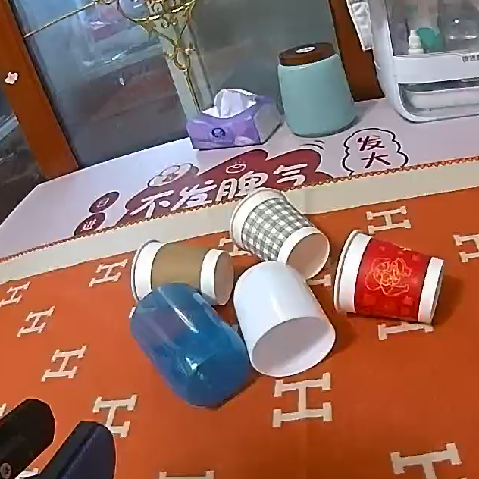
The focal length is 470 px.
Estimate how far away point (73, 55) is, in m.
0.755
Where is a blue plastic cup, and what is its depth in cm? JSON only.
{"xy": [189, 346], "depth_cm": 35.3}
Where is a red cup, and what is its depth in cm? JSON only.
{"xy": [386, 278], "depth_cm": 35.7}
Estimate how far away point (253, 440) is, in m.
0.337
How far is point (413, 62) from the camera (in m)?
0.598
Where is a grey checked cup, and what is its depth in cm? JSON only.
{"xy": [279, 233], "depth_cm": 43.0}
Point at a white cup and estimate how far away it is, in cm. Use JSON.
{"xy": [283, 327], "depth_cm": 34.3}
